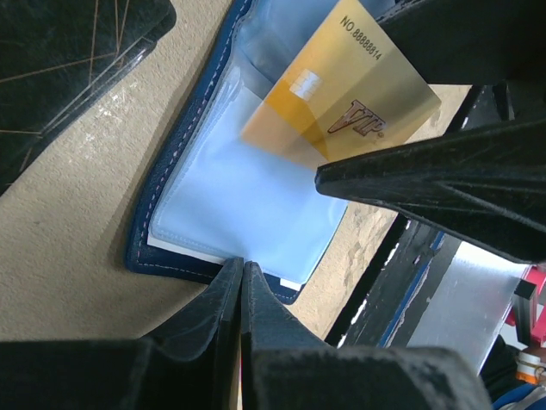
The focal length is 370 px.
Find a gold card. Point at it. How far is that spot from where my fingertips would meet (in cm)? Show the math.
Where the fingertips would meet: at (242, 267), depth ≈ 14.8 cm
Gold card: at (351, 100), depth ≈ 13.4 cm
Ahead = object depth − fingertip depth = 13.4 − 14.8 = -1.4 cm
Right of the fingertips ≈ 4.0 cm
Down from the fingertips ≈ -6.3 cm
Distance = √(ahead² + right² + down²) = √((-1.4)² + 4.0² + (-6.3)²) = 7.6 cm
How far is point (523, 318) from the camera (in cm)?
76.5
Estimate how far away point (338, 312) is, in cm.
23.6
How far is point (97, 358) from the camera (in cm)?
3.2
